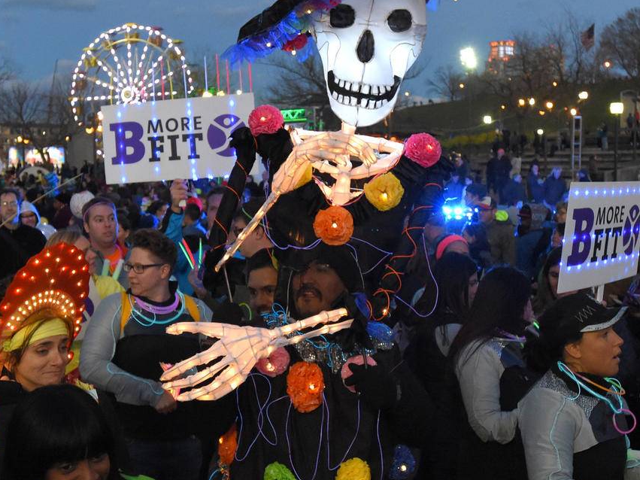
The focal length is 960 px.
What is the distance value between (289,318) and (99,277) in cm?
248

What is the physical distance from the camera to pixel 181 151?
8535 millimetres

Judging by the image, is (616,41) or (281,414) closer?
(281,414)

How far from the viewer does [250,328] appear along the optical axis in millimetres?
3426

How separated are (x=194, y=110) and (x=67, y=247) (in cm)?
457

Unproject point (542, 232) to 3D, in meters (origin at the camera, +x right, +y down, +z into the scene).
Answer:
(2.52, -0.09, 11.00)

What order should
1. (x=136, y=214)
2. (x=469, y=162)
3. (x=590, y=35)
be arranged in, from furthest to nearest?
(x=590, y=35) → (x=469, y=162) → (x=136, y=214)

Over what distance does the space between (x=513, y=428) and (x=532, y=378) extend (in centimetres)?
33

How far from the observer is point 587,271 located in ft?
20.6

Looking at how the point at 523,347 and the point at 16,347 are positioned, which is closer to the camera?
the point at 16,347

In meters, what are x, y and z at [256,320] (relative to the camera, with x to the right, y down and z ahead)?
(-0.24, 0.31, 3.64)

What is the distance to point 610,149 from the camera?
2100 inches

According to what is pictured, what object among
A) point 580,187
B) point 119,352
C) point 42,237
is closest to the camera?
point 119,352

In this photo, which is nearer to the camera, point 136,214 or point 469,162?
point 136,214

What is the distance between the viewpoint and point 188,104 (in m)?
8.47

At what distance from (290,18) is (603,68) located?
70163 millimetres

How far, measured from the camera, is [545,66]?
65352 mm

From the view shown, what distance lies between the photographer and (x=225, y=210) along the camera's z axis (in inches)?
201

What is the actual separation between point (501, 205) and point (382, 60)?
1749cm

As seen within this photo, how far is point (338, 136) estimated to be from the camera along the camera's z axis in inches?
194

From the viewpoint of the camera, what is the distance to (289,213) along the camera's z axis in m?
4.76

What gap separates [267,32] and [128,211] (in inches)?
238

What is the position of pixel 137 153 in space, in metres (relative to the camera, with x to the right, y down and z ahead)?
(-1.67, -0.78, 8.61)
